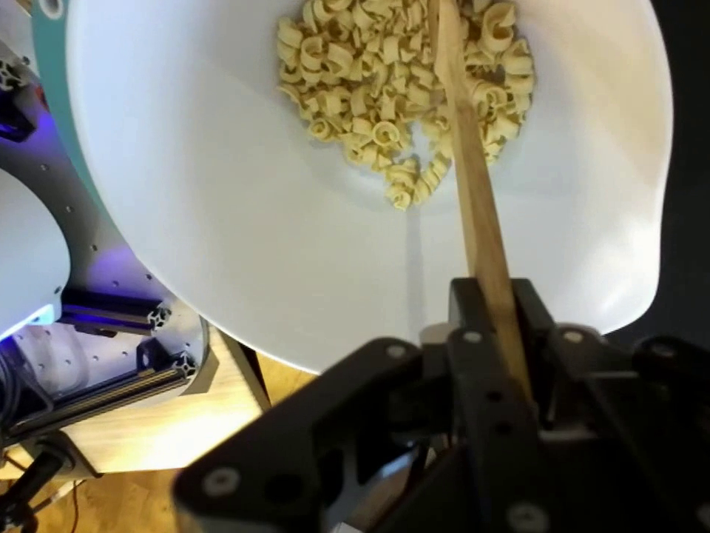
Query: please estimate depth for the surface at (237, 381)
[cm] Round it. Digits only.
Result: 58
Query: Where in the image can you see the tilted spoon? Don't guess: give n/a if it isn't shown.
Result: (475, 193)
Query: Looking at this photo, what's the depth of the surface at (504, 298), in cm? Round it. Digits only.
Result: 15
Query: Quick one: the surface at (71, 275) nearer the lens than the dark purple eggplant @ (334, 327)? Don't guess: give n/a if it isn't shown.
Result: n/a
